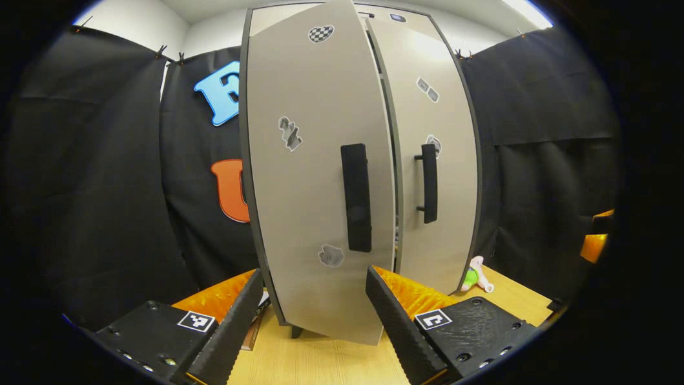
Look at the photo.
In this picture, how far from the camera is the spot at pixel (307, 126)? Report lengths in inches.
10.5in
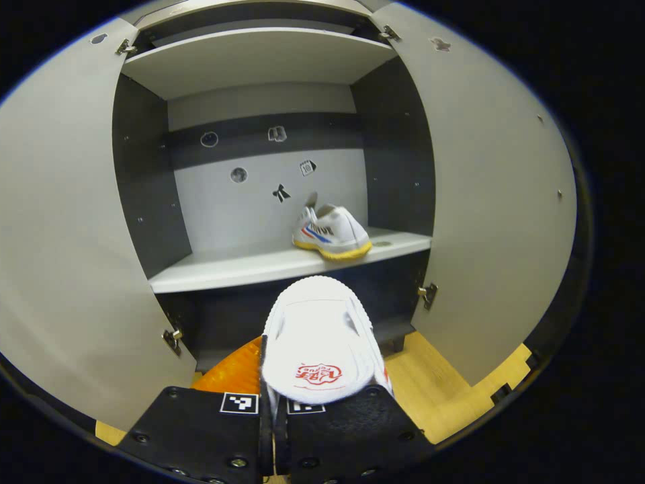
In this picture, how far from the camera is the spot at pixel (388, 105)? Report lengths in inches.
12.5in
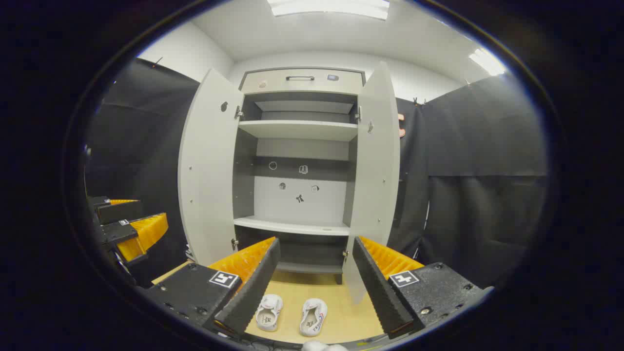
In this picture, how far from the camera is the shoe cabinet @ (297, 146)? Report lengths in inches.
32.2in
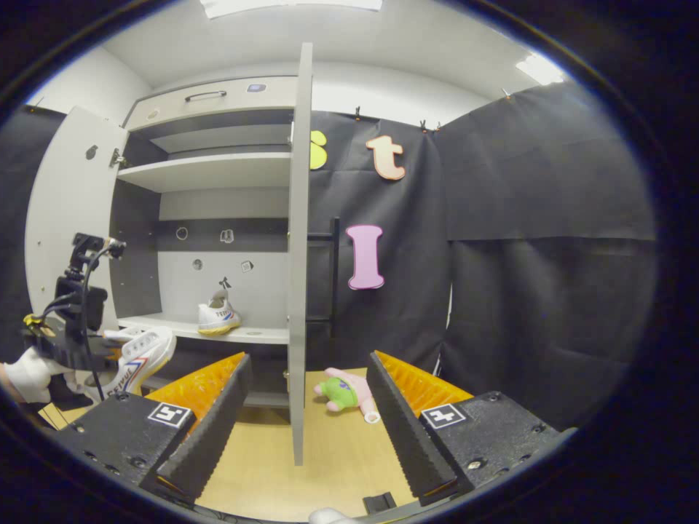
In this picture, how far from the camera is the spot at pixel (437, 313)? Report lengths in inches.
43.5in
